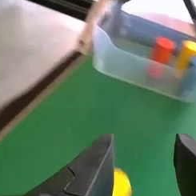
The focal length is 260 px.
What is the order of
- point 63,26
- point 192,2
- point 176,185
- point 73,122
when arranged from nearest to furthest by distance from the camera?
point 176,185 < point 73,122 < point 192,2 < point 63,26

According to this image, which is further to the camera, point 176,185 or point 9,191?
point 176,185

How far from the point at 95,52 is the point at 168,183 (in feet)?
0.73

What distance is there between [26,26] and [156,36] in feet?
5.91

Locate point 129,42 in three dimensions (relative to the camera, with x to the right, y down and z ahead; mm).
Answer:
(62, -109, 504)

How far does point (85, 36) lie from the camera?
47.1cm

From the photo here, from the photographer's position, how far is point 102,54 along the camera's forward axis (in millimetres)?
405

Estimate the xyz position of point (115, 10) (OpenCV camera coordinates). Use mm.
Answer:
(32, -154, 461)

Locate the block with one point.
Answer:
[119,193]

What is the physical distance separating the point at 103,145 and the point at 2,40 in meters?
1.99

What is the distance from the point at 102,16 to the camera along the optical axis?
418mm

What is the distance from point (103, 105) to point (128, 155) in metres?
0.09

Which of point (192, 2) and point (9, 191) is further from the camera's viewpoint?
point (192, 2)

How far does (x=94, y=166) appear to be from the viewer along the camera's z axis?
7.5 centimetres

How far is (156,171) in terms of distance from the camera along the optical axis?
303 millimetres

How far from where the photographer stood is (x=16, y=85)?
1.59m

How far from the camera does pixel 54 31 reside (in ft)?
6.90

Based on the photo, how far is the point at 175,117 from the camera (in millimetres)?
375
